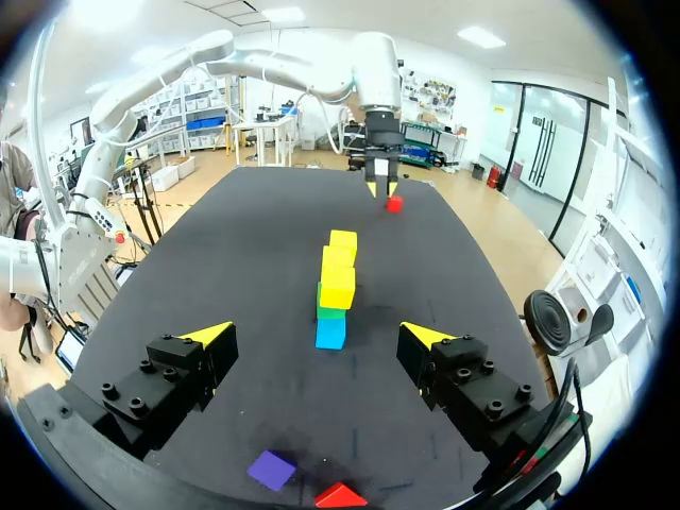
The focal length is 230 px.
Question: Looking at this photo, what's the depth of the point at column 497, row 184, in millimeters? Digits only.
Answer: 3326

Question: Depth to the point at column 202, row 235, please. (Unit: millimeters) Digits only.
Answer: 391

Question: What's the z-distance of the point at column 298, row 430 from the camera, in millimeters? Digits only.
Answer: 159

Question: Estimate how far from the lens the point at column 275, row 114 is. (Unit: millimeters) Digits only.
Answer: 2288

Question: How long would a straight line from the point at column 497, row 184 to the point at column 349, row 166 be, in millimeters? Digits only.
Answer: 3049

